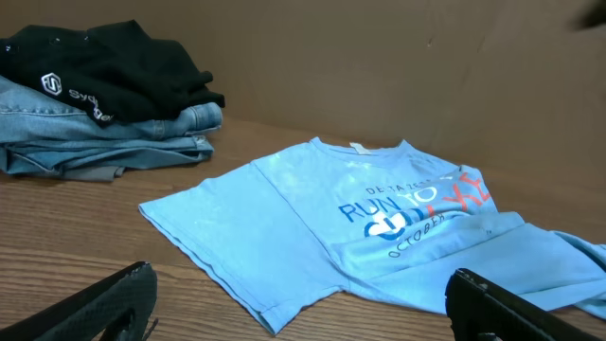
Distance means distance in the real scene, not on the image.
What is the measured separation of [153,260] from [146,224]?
0.048 metres

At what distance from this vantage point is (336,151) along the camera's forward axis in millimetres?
563

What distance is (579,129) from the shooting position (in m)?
0.664

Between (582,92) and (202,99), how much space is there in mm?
736

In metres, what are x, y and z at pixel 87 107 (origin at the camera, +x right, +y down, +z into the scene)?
(-0.235, -0.069, 0.329)

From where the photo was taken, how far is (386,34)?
533mm

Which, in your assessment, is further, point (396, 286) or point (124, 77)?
point (124, 77)

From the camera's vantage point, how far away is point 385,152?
60.8 cm

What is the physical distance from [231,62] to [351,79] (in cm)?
21.9

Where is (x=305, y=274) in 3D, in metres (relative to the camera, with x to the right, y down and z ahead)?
(0.001, 0.104, 0.311)

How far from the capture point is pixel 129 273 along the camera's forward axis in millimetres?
82

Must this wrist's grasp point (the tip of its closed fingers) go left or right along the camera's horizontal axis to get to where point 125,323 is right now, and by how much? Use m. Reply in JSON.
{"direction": "left", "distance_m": 0.047}

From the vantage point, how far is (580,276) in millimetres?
375

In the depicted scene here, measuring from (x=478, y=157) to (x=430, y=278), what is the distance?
0.448m

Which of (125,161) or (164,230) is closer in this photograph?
(164,230)

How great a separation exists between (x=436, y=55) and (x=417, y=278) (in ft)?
1.353

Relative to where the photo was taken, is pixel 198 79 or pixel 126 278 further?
pixel 198 79

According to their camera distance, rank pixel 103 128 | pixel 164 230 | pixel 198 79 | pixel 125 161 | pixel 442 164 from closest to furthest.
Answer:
pixel 164 230, pixel 103 128, pixel 125 161, pixel 198 79, pixel 442 164

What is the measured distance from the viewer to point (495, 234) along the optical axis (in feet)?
1.263

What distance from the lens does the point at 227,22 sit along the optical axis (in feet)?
1.655

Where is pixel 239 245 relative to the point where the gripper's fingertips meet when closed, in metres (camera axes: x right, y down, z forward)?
(-0.067, 0.044, 0.227)

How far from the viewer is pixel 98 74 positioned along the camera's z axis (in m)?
0.346

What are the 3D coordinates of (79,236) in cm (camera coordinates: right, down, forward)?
(-21.0, 6.1, 28.4)

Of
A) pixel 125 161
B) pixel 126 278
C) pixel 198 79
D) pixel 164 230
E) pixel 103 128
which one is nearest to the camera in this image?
pixel 126 278

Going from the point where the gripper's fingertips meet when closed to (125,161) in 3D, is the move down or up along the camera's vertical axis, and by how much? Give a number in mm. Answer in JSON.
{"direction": "up", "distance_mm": 46}

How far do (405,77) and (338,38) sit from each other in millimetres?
149

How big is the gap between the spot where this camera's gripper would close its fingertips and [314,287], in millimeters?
220
